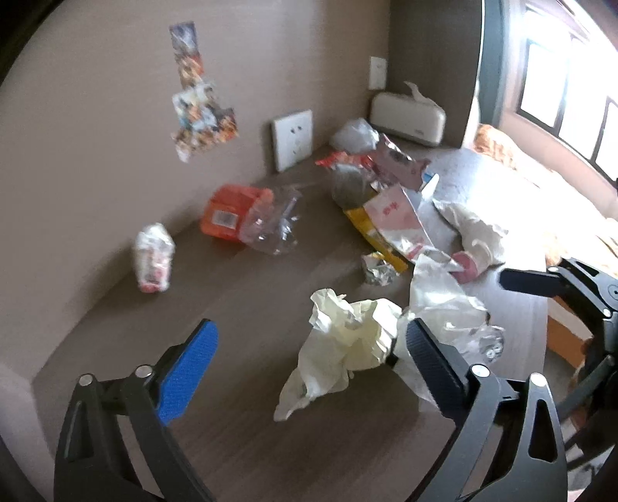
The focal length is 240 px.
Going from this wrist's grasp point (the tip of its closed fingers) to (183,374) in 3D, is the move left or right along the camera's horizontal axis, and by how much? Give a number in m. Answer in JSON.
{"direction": "left", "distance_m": 0.048}

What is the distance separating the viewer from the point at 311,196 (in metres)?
0.307

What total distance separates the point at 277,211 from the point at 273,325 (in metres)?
0.108

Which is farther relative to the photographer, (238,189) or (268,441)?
(238,189)

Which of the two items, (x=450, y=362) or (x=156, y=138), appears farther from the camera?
(x=156, y=138)

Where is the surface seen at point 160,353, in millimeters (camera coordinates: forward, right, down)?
(166, -129, 84)

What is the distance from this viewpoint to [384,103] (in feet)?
1.418

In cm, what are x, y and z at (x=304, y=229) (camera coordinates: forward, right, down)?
(26.4, -0.5, -3.1)

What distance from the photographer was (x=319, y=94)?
0.332 m

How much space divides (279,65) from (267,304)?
30.3 centimetres

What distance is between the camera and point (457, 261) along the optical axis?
0.190 meters

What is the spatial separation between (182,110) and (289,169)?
19.9cm

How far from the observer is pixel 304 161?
0.377m

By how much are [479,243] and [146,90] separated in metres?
0.352

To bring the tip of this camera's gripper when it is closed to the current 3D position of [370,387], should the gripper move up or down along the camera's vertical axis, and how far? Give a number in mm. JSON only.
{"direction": "down", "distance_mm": 60}

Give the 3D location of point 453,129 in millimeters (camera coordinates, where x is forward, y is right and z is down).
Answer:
(447, 357, -317)

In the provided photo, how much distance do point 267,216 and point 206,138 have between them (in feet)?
0.414

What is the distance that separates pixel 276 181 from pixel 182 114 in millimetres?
171

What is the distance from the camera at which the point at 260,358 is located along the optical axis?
17.0cm

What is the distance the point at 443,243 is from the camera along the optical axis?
0.811 feet

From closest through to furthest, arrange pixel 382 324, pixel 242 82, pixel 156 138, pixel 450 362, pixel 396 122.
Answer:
pixel 450 362 → pixel 382 324 → pixel 156 138 → pixel 242 82 → pixel 396 122

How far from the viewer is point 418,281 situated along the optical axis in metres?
0.181

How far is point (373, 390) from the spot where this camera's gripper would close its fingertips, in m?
0.081

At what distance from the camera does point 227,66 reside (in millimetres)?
194

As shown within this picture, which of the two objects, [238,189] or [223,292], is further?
[238,189]

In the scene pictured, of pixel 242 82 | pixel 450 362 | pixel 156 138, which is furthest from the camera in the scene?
pixel 242 82

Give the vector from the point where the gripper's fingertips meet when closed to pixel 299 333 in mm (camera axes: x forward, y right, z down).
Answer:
(54, -7, 26)
